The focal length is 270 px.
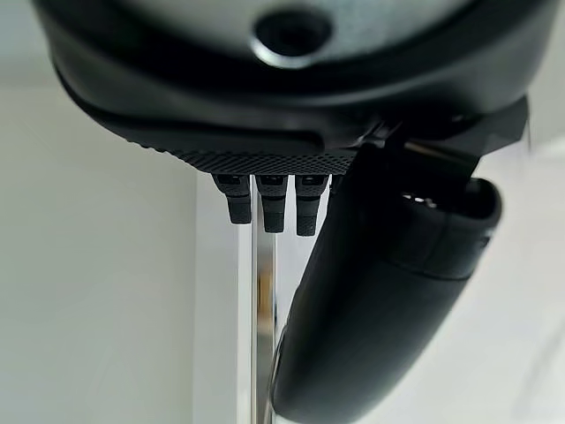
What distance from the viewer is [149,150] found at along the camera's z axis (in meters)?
0.282

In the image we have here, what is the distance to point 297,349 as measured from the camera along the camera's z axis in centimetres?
8.0

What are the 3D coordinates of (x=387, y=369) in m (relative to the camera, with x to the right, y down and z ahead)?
(0.025, 0.039, 0.072)

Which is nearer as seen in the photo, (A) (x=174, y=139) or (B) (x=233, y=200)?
(A) (x=174, y=139)

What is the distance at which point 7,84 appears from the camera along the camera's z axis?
0.864ft

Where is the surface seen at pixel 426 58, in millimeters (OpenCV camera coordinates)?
(23, -28, 46)

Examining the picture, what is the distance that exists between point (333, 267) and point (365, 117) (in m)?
0.035

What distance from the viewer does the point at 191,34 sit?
4.5 centimetres

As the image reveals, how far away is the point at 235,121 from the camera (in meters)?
0.057

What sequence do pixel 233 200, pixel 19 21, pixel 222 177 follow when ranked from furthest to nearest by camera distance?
pixel 19 21
pixel 233 200
pixel 222 177

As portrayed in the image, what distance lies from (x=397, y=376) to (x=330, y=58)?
80 millimetres

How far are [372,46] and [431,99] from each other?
1.6cm

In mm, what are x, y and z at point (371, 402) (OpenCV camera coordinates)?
(23, 54, 80)

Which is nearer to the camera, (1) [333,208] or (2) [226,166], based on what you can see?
(1) [333,208]

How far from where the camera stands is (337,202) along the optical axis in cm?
6.4

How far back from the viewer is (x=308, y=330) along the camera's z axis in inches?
2.96

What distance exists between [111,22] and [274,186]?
0.101 metres

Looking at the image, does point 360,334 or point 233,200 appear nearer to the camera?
point 360,334

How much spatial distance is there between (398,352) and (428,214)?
0.038 m

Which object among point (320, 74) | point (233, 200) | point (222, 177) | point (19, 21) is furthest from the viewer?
point (19, 21)

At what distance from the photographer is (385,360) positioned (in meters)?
0.070

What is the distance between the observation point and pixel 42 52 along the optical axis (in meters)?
0.227
